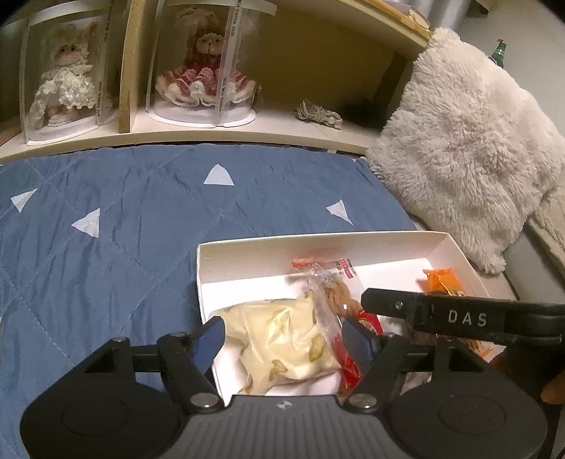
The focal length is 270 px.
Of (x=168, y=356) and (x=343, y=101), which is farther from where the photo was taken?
(x=343, y=101)

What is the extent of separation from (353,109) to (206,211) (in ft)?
1.98

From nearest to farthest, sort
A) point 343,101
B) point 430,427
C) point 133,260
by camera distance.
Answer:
point 430,427, point 133,260, point 343,101

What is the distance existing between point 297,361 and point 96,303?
0.533ft

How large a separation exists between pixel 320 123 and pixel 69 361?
56.3 cm

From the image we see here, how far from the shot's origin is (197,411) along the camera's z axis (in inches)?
2.05

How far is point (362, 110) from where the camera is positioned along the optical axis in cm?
70.7

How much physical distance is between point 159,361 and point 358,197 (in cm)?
34.2

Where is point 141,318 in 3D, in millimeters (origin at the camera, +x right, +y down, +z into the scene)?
(-109, 67, 178)

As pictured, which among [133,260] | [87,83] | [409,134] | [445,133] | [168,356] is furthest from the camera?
[409,134]

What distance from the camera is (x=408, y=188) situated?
402mm

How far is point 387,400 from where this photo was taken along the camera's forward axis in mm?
56

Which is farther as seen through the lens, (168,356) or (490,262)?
(490,262)

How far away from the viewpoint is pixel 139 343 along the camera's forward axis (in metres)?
0.17

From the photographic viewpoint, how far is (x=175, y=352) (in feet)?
0.26

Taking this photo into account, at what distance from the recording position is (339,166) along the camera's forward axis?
421mm

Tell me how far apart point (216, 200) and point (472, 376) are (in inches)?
10.96

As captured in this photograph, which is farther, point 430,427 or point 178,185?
point 178,185

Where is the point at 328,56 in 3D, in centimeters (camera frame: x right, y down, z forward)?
(11.7, -45.1, 58.3)

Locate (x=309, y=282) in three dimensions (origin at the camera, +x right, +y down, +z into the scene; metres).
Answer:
(0.023, 0.046, 0.229)

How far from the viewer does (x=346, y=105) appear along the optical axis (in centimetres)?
70.2

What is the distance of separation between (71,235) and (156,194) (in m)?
0.10

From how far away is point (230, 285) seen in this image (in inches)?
8.87
